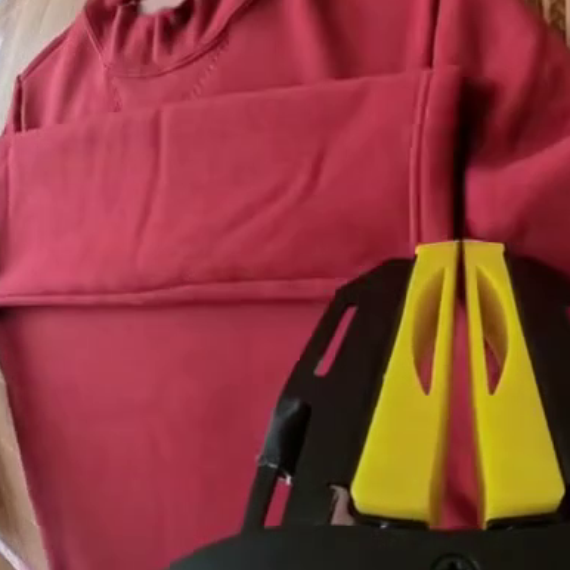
Q: Please determine how far apart the surface at (x=315, y=247) and the red long sleeve shirt at pixel (x=232, y=154) are. Report lengths in mm. No need to be exact. Just the number.
A: 71
Q: Please determine how far apart the surface at (x=155, y=322) and the surface at (x=204, y=232) are. Report lengths in mm. No need to be exact. Just the number.
A: 65
Q: Please determine how far apart the surface at (x=560, y=160) and the surface at (x=226, y=163) are. Report lengths in mm. No need to be exact. Just the number.
A: 165
Q: Please determine how far apart the surface at (x=304, y=219) and the surface at (x=151, y=216) are. Report lengths in mm. No need to be exact. Just the number.
A: 107
Q: how much further is the surface at (x=204, y=232) than the surface at (x=560, y=160) from the cam
Report lengths in mm. No need to be exact. Just the number.
A: 113
Q: What distance separates the red long sleeve shirt at pixel (x=232, y=154) from the camera? Report lengths in mm. No need to be exact. Just the number.
A: 218
Q: which one is more distant the surface at (x=315, y=247) or the surface at (x=155, y=322)
A: surface at (x=155, y=322)
Q: From this vantage point, how far off is the surface at (x=226, y=163)? Report lengths in mm. No need to be exact. Just the number.
A: 220
